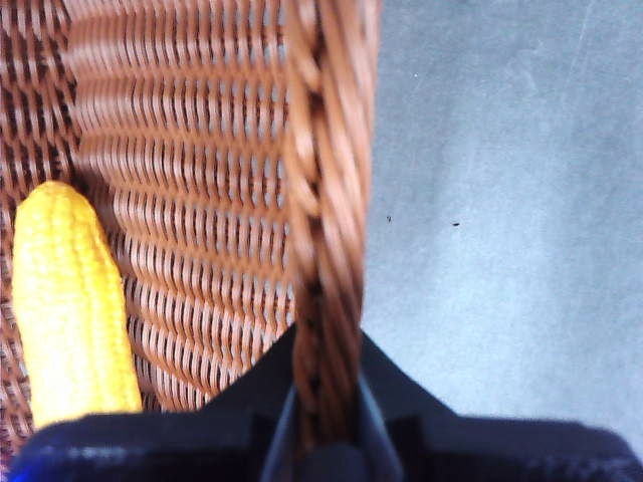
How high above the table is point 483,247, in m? 0.000
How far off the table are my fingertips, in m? 0.222
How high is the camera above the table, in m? 0.355
